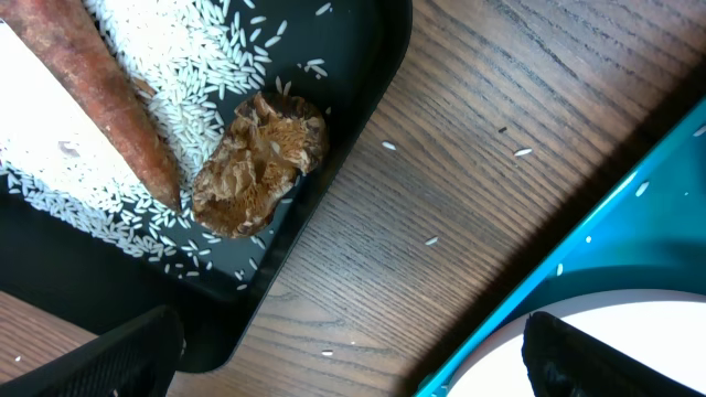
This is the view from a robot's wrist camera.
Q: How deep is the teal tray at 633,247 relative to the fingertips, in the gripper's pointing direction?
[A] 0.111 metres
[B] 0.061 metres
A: B
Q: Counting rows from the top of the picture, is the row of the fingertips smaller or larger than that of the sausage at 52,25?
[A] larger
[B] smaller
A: A
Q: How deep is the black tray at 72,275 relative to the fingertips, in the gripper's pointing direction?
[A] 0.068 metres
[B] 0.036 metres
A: A
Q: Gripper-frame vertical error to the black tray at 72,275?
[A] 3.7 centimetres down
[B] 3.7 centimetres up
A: A
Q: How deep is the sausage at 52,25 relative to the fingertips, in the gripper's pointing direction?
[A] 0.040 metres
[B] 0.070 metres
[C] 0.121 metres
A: B
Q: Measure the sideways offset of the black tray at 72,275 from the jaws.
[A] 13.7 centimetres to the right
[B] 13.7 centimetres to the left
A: B
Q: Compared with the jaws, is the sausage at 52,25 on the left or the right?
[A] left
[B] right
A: A
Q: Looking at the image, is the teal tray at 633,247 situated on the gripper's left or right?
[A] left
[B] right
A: B
